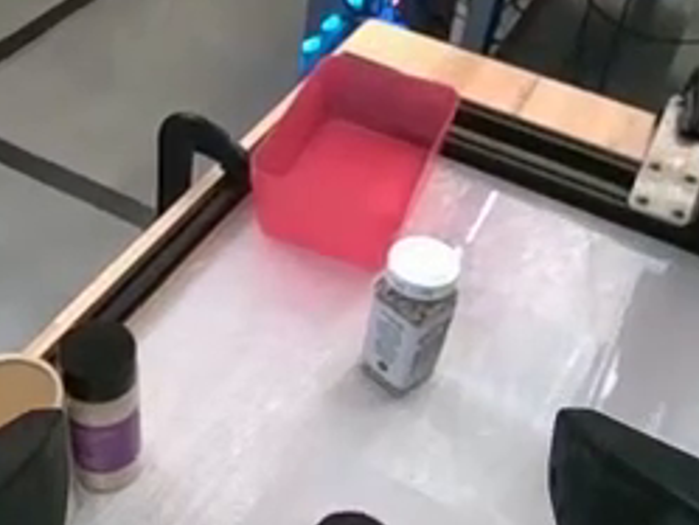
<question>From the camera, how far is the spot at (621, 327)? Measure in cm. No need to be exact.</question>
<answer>72cm</answer>
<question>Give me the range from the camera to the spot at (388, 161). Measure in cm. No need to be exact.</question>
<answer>83cm</answer>
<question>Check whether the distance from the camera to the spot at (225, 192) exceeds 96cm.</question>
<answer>No</answer>
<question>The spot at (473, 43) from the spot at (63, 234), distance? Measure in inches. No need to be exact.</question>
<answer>38in</answer>
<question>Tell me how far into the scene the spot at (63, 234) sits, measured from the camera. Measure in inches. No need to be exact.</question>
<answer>76in</answer>
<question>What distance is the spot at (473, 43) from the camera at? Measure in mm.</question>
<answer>1963mm</answer>
